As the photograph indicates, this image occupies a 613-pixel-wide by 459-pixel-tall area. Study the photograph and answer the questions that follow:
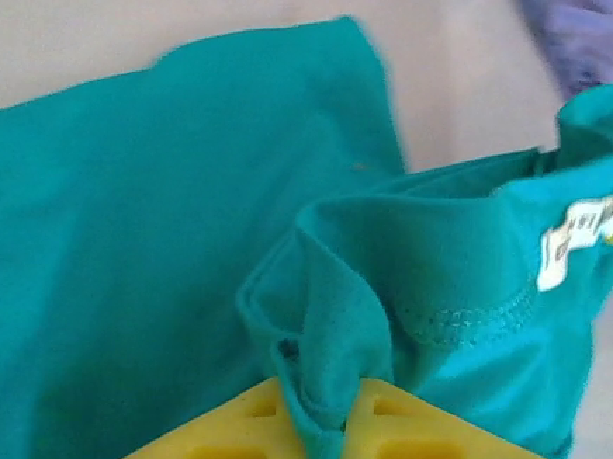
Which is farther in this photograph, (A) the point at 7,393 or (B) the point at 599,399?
(B) the point at 599,399

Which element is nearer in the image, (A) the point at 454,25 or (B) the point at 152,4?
(B) the point at 152,4

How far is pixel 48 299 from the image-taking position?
0.163 m

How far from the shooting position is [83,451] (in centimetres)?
15.6

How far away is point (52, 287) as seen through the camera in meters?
0.165

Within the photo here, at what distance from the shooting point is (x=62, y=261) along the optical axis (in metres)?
0.168

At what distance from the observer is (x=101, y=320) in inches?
6.67

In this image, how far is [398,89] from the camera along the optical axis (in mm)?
320

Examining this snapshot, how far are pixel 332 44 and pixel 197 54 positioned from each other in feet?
0.246

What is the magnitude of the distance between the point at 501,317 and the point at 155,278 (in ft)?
0.364

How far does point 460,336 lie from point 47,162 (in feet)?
0.434

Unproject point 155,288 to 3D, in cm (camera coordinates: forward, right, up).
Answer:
(18.0, -4.9, -1.9)

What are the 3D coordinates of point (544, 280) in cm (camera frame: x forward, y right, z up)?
(13.3, 5.8, -1.2)

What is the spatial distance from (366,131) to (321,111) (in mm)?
28

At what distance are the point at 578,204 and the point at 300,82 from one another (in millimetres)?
139

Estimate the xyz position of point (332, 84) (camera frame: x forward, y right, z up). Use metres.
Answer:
(0.253, 0.012, 0.067)

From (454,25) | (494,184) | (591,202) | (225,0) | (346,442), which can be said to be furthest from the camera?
(454,25)

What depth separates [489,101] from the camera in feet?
1.269

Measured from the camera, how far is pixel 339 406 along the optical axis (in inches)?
3.13

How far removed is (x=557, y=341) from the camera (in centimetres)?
13.7

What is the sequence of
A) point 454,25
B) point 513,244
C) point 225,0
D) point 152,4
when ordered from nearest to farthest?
1. point 513,244
2. point 152,4
3. point 225,0
4. point 454,25

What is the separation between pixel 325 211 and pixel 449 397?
4.8 centimetres
